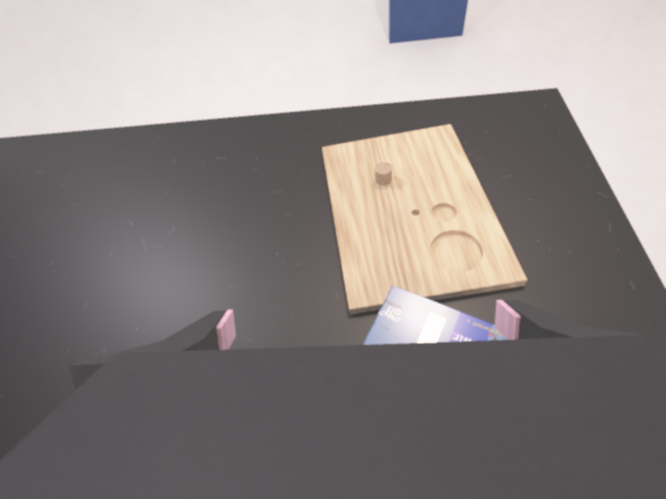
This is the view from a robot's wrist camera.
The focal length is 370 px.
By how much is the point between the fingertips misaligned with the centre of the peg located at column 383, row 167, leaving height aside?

about 18 centimetres

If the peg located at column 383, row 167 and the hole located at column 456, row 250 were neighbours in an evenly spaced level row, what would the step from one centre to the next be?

about 9 centimetres

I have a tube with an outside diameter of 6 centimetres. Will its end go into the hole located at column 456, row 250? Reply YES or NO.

NO

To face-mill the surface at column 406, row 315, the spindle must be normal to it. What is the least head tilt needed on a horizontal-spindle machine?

about 90°

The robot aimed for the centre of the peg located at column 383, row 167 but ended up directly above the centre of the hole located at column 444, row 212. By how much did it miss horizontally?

about 6 centimetres

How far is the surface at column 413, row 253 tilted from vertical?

about 90°

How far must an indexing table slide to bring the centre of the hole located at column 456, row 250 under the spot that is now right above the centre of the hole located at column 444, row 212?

about 4 centimetres

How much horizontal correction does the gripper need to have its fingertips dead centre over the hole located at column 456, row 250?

about 12 centimetres

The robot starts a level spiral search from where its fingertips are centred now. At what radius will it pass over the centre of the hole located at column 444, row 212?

about 15 centimetres

